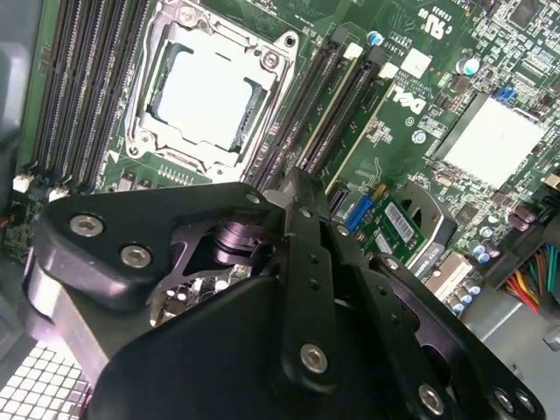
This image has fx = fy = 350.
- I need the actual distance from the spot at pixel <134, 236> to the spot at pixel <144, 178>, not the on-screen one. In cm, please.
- 15.0 centimetres
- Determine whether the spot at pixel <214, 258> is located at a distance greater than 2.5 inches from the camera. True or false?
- true
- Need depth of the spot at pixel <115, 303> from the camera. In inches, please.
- 2.6 inches
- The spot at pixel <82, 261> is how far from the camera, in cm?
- 6.5 centimetres
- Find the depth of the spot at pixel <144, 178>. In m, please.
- 0.214 metres
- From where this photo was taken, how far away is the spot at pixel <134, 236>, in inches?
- 3.0 inches
